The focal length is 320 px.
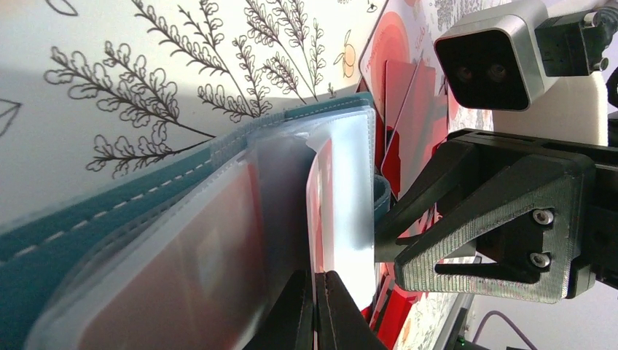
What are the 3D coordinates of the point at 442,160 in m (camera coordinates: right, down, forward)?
(0.069, -0.007, 0.164)

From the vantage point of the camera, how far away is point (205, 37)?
0.252ft

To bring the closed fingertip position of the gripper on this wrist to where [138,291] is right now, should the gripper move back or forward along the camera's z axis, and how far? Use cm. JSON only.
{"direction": "back", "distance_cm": 2.7}

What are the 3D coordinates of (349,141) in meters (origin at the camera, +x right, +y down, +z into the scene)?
(0.016, -0.013, 0.130)

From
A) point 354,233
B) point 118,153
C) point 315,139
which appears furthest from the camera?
point 354,233

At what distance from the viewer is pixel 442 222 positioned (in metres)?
0.13

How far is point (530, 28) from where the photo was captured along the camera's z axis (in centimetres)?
12.3

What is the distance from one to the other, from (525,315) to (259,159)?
2.686ft

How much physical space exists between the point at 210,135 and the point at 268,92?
25mm

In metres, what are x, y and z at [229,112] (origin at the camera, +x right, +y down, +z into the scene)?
(-0.022, -0.017, 0.086)

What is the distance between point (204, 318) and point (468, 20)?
0.535 feet

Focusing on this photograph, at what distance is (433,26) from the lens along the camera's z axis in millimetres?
219

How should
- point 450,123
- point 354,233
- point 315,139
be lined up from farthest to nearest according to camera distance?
point 450,123 > point 354,233 > point 315,139

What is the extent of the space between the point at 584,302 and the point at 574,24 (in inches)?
29.48

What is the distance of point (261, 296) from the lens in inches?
4.14

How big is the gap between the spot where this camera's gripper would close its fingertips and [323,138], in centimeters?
5.3

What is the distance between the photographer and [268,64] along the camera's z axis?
0.10m

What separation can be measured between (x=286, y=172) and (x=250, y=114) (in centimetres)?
2.4

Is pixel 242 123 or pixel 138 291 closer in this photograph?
pixel 138 291

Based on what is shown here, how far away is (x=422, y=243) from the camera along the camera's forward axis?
130 millimetres

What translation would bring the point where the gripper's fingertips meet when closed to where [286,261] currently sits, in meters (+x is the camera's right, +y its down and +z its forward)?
(-0.010, -0.005, 0.012)

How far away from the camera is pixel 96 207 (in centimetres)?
6.2

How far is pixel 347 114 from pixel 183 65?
0.07 m

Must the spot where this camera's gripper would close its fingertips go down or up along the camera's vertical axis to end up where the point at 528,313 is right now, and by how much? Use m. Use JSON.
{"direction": "down", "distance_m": 0.268}

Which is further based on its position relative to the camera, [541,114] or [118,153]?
[541,114]

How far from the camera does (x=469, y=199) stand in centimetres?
13.4

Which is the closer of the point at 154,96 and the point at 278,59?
the point at 154,96
